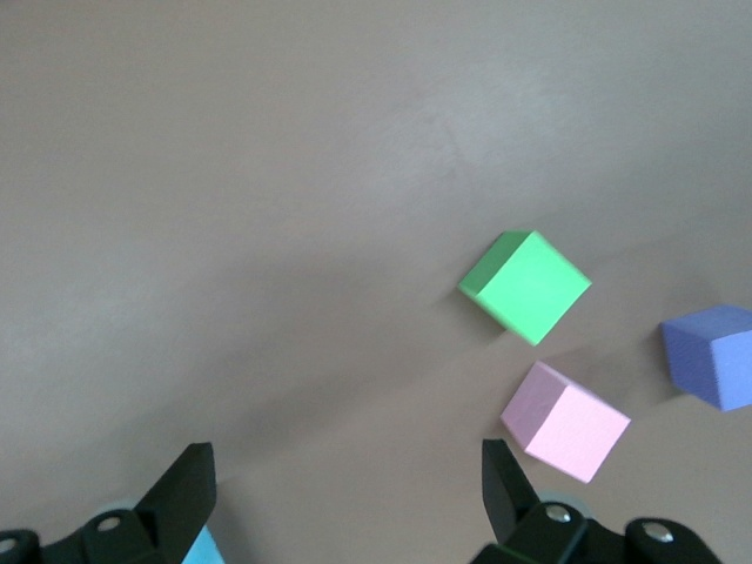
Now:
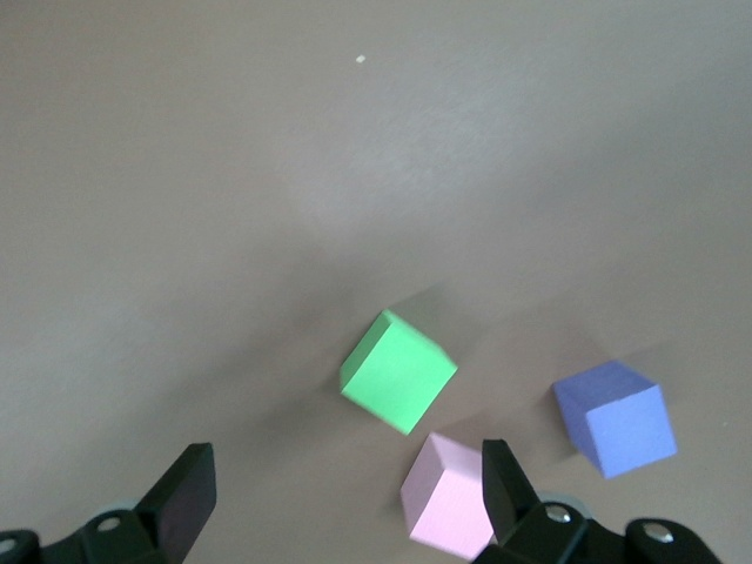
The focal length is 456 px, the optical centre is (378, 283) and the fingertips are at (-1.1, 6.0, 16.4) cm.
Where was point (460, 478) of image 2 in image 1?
[582, 395]
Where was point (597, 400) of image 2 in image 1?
[719, 332]
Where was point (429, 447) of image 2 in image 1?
[537, 372]
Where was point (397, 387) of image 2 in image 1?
[531, 296]
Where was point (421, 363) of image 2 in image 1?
[555, 275]
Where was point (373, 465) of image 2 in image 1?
[476, 389]
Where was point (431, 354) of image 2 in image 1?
[566, 267]
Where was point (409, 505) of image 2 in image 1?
[517, 427]
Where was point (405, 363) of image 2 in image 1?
[540, 273]
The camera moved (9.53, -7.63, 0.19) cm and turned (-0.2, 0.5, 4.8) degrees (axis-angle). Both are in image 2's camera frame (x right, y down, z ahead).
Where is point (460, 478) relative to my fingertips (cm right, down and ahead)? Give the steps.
Match in image 1: (582, 395)
Lens distortion: small
With the camera's turn undone = (582, 395) rotated by (0.2, -0.5, -4.8) degrees = (586, 376)
Shift in x = 586 - 460 = 126 px
Pixels from centre = 586 - 378 = 208 px
Depth = (focal length * move right - pixels from centre * move ahead) / shift = (456 * 9.53 - 208 * 0.19) / 126 = (4345.68 - 39.52) / 126 = 4306.16 / 126 = 34.2 cm
Right of the camera = (x - centre x) * depth / focal length = (460 - 378) * 34.2 / 456 = 6.2 cm
Down from the camera = (y - centre y) * depth / focal length = (478 - 283) * 34.2 / 456 = 14.6 cm
From the fingertips = (right, down, depth) - fingertips = (6.2, 14.6, 34.2) - (-1.1, 6.0, 16.4) = (7.3, 8.6, 17.8) cm
Between the fingers? no
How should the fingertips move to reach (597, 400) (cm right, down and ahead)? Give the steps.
Match in image 1: (719, 332)
Lens distortion: small
With the camera's turn undone = (719, 332) rotated by (0.2, -0.5, -4.8) degrees = (716, 302)
Shift in x = 716 - 597 = 119 px
Pixels from centre = 716 - 378 = 338 px
Depth = (focal length * move right - pixels from centre * move ahead) / shift = (456 * 9.53 - 338 * 0.19) / 119 = (4345.68 - 64.22) / 119 = 4281.46 / 119 = 36.0 cm
Right of the camera ~ 17.5 cm
Down from the camera ~ 9.3 cm
From the fingertips = (right, down, depth) - fingertips = (17.5, 9.3, 36.0) - (-1.1, 6.0, 16.4) = (18.6, 3.3, 19.6) cm
Between the fingers? no
